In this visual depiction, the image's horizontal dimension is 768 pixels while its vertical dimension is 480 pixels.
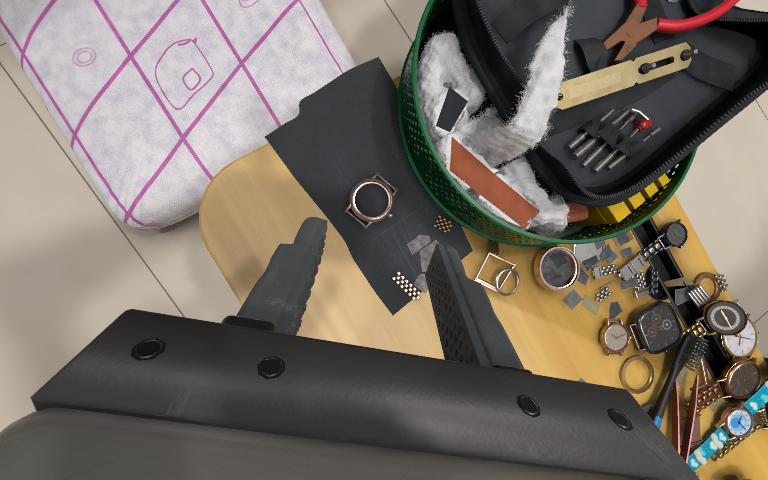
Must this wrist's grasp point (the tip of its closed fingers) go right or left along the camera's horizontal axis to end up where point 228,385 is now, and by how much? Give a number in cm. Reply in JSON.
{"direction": "left", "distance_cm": 2.3}

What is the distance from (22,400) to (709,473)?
906mm

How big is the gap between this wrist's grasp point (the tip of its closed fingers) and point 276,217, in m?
0.148

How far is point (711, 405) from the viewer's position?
0.317 metres

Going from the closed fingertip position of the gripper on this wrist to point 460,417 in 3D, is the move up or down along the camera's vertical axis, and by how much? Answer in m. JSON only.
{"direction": "down", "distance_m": 0.028}

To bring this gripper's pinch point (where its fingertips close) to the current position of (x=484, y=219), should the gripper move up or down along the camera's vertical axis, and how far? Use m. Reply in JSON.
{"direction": "up", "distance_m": 0.021}

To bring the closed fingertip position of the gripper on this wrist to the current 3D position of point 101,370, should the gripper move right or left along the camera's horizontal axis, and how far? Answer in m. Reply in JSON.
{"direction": "left", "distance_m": 0.041}

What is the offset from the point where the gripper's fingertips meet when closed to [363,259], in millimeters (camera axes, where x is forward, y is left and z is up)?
(123, 16, -13)

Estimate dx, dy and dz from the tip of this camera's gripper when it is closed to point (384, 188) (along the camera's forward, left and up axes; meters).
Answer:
(0.122, -0.003, 0.050)

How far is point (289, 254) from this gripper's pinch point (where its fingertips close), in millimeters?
53

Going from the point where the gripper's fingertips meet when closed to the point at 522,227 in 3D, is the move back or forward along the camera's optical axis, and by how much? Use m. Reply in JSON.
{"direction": "forward", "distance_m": 0.087}

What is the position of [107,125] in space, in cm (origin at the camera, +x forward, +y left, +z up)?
(42.6, 38.2, 15.8)

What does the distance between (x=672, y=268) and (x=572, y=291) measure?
119 mm

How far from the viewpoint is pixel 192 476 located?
3.9 centimetres

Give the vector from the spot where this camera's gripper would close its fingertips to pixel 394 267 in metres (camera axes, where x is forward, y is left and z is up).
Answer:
(0.126, -0.012, -0.020)

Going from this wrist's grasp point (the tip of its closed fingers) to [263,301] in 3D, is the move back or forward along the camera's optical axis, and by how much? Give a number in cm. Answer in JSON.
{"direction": "back", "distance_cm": 6.6}

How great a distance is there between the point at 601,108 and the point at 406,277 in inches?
7.95

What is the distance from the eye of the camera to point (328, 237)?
272 millimetres

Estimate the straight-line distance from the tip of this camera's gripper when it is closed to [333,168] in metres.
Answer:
0.146

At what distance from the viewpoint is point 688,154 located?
26.0 cm
